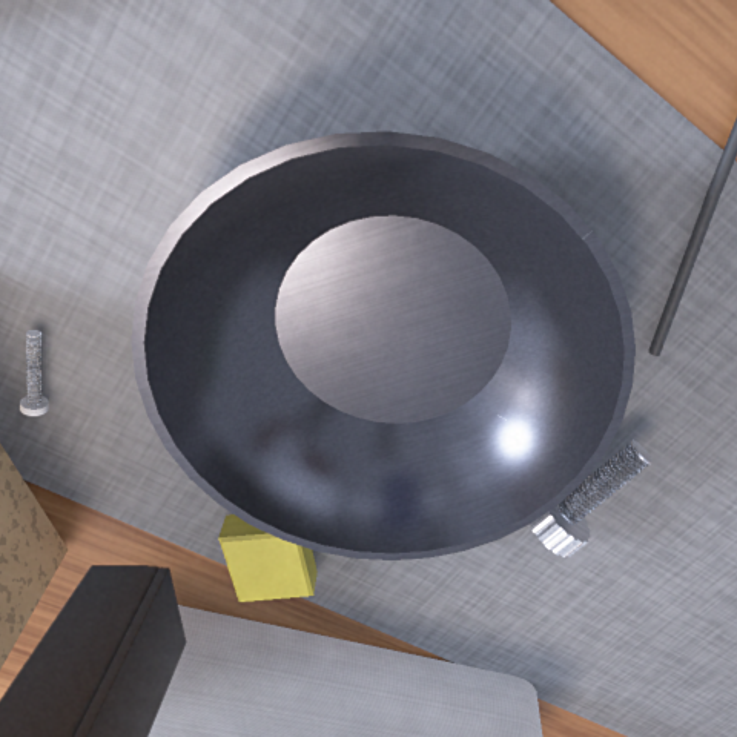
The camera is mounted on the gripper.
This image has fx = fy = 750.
Query: Would the tool's pointing direction hit within 30 mm of the bolt seen at (x=568, y=516)? Return JSON.
Result: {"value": false}
Query: Would the tool's pointing direction hit within 50 mm of the spot at pixel (x=321, y=450)? Return JSON.
Result: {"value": false}
Query: Would the tool's pointing direction hit within 20 mm of the bowl seen at (x=383, y=346)? Return JSON.
Result: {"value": false}
Query: Along the approach axis only, how far from the fingertips to the bowl seen at (x=383, y=346), in mm? Return JSON.
Result: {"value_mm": 123}
